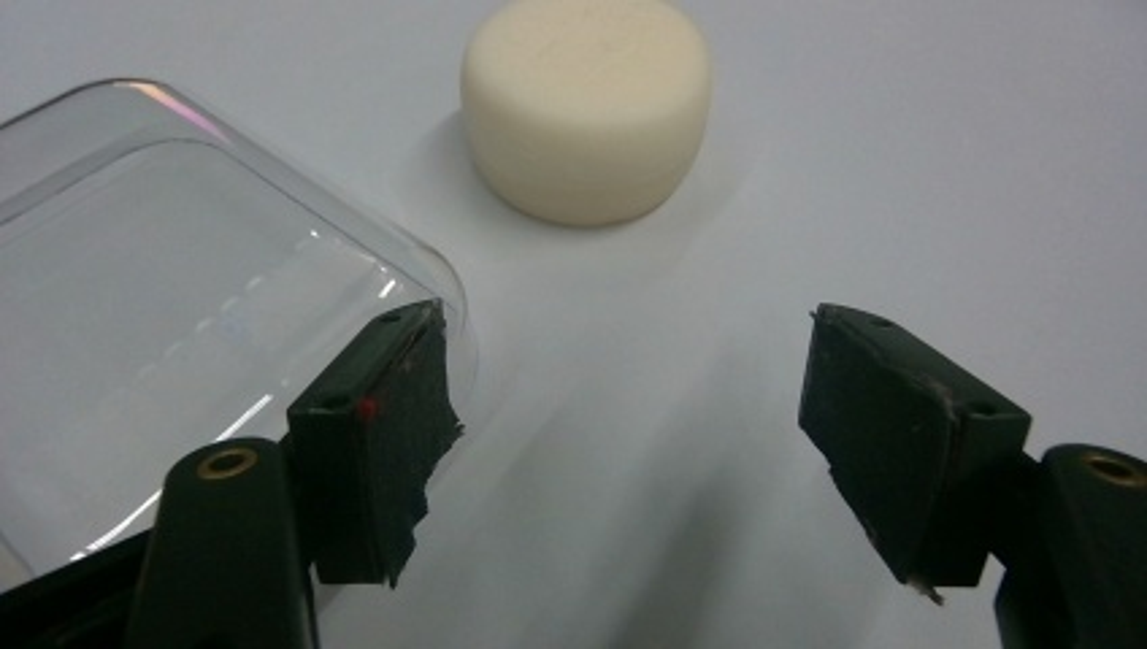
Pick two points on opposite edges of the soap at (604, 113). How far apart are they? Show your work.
True size ≈ 6.0 cm
Edges: (463, 113), (707, 113)
Size in pixels = 707 − 463 = 244 px
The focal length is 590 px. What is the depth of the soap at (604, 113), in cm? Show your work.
Depth = focal length × true size / size in pixels = 590 × 6.0 / 244 = 14.5 cm
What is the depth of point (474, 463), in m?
0.126
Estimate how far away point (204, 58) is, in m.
0.201
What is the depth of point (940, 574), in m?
0.071
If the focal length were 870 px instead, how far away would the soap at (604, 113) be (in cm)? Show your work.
Depth = focal length × true size / size in pixels = 870 × 6.0 / 244 = 21.4 cm
